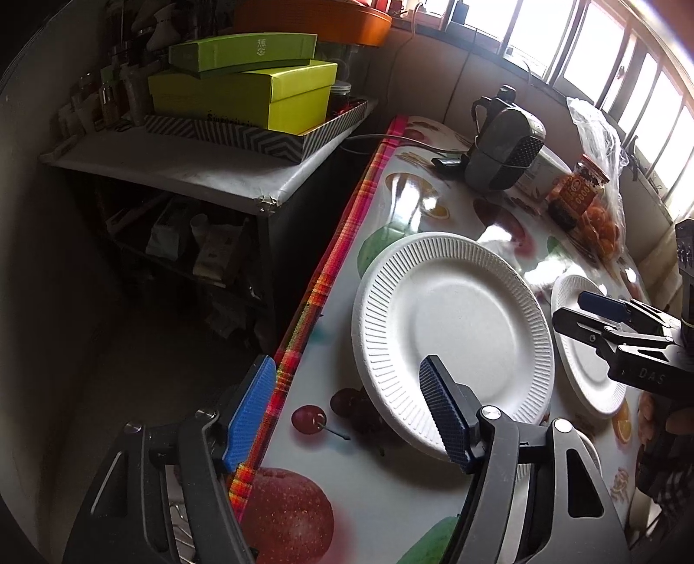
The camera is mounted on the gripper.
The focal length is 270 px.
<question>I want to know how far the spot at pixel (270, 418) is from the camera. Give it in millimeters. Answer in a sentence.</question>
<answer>The camera is separated from the spot at pixel (270, 418) by 133mm.</answer>
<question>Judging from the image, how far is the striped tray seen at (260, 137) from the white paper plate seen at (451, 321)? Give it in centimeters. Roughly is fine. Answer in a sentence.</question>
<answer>Going straight from the striped tray seen at (260, 137) to the white paper plate seen at (451, 321) covers 27cm.</answer>
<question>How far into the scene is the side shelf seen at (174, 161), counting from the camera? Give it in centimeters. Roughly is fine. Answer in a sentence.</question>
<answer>From the lens, the side shelf seen at (174, 161) is about 26cm away.</answer>
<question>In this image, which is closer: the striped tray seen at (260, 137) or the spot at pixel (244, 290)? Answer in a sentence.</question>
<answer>Depth-wise, of the striped tray seen at (260, 137) and the spot at pixel (244, 290), the nearer is the striped tray seen at (260, 137).</answer>
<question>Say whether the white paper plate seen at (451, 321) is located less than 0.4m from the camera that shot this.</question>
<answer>Yes.</answer>
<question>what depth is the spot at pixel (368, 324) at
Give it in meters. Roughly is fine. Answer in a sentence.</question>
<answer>The distance from the camera to the spot at pixel (368, 324) is 0.16m.</answer>
